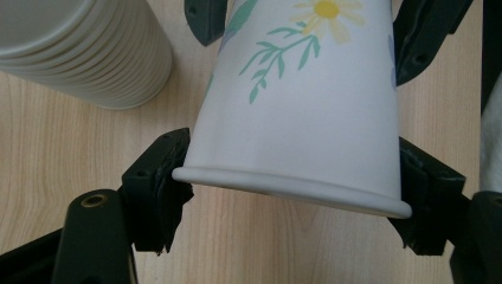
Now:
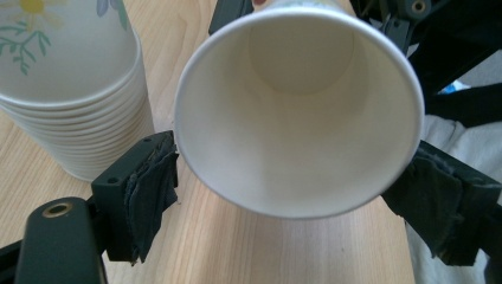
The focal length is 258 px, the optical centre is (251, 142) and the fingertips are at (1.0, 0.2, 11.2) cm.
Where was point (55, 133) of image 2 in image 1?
[59, 75]
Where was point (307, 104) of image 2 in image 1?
out of view
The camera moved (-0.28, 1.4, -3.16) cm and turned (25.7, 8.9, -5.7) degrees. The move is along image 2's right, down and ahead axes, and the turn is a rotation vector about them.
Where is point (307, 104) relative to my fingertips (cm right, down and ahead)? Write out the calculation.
Same point in image 1: out of view, so can't triangulate
Depth by eye ≈ 11.6 cm
Right of the camera = (x - centre x) * depth / focal length = (307 - 251) * 11.6 / 258 = 2.5 cm
Down from the camera = (y - centre y) * depth / focal length = (104 - 142) * 11.6 / 258 = -1.7 cm
From the fingertips = (right, down, depth) - fingertips = (2.5, -1.7, 11.6) - (1.0, 0.2, 11.2) = (1.5, -1.9, 0.4) cm
Between the fingers? maybe
